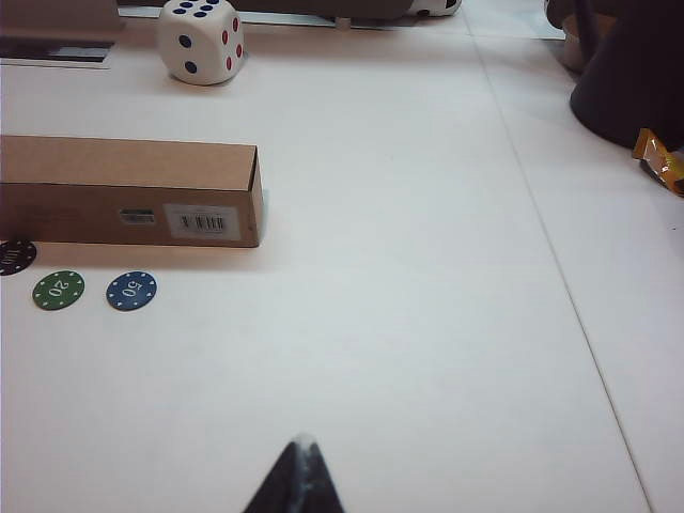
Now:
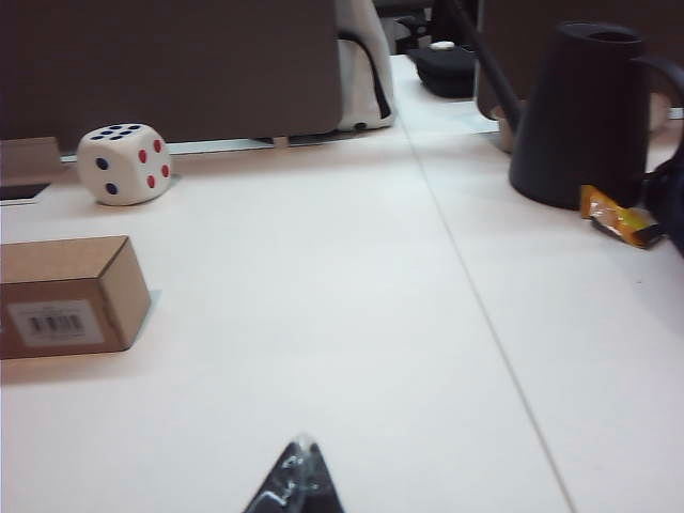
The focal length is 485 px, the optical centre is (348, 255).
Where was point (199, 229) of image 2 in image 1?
[284, 124]
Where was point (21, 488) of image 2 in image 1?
[213, 358]
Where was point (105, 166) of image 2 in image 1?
[188, 44]
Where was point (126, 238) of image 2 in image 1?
[255, 149]
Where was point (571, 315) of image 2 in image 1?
[618, 254]
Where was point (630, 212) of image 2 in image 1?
[675, 158]
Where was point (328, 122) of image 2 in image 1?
[396, 9]
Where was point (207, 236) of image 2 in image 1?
[295, 135]
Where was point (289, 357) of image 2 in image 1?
[394, 268]
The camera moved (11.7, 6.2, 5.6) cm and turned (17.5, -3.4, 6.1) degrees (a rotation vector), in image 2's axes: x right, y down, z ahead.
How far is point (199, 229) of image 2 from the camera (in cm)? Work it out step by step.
Same point in image 1: (284, 124)
Lens distortion: small
Corrected for the turn = (284, 124) rotated by (-17.5, 3.4, -6.1) degrees = (310, 281)
Parallax in x = 310 − 199 = 111 px
Pixels from centre = 310 − 348 = -38 px
Depth = (focal length × move right − pixels from centre × move ahead) / parallax = (485 × 11.7 − (-38) × 5.6) / 111 = (5674.5 − (-212.8)) / 111 = 5887.3 / 111 = 53.0 cm
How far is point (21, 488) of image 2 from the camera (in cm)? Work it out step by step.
Same point in image 1: (213, 358)
Lens distortion: small
Corrected for the turn = (213, 358) rotated by (-17.5, 3.4, -6.1) degrees = (250, 541)
Parallax in x = 250 − 21 = 229 px
Pixels from centre = 250 − 348 = -98 px
Depth = (focal length × move right − pixels from centre × move ahead) / parallax = (485 × 11.7 − (-98) × 5.6) / 229 = (5674.5 − (-548.8)) / 229 = 6223.3 / 229 = 27.2 cm
